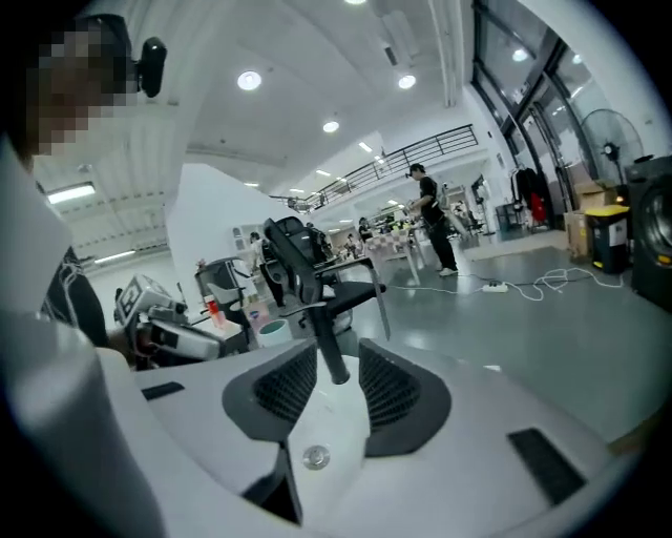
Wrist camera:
> Report the depth value at pixel <340, 366>.
a. 0.2 m b. 0.3 m
b.
> Report the depth value at pixel <237, 214>.
a. 1.6 m b. 2.4 m c. 3.5 m d. 1.1 m
c.
> Report the depth value at pixel <264, 169>.
a. 6.6 m b. 11.1 m
a.
> Report the depth value at pixel <440, 159>.
a. 4.5 m b. 1.2 m c. 2.4 m d. 0.7 m
a.
